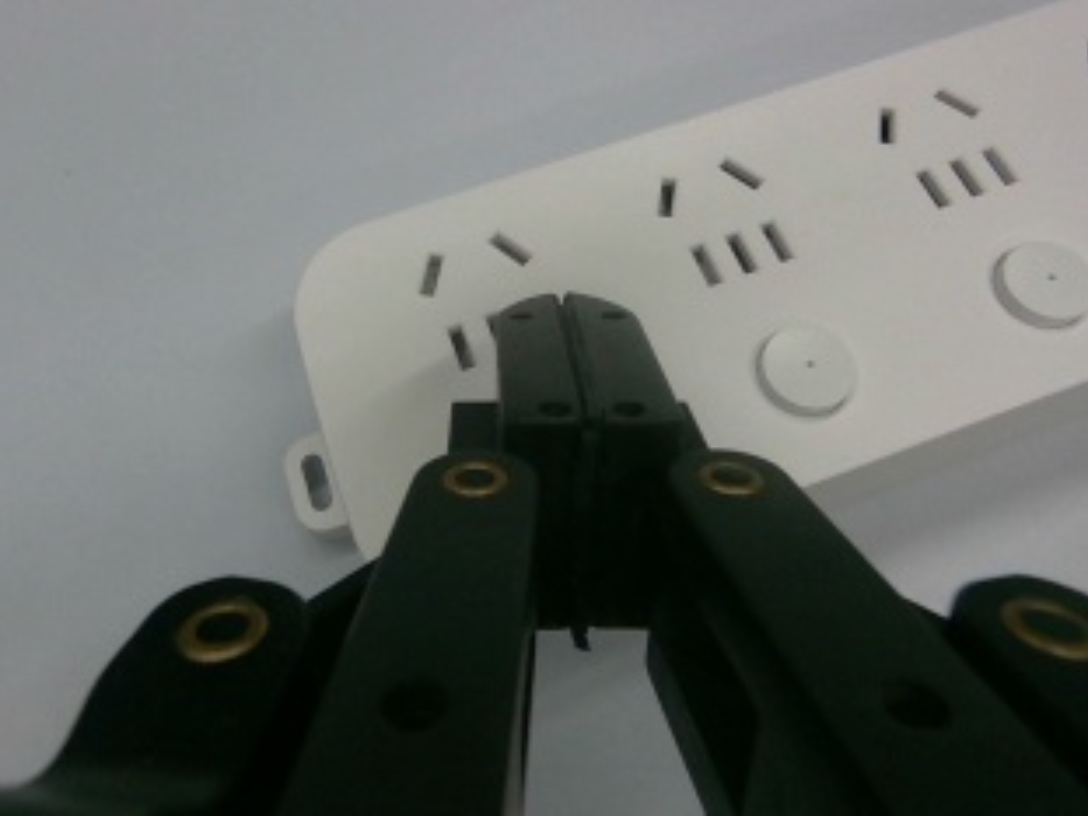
Suppose a robot must pull the power strip, not push it, so it ends up further off-centre in the image. Which side of the power strip should the gripper hold, left or right?
A) right
B) left
A) right
To centre the power strip by extending the frame, which side should I extend, right or left?
A) left
B) right
B) right
If this photo were flipped top-to-bottom, on which side of centre would the round button at (802, 369) be: left or right?
A) right
B) left
A) right
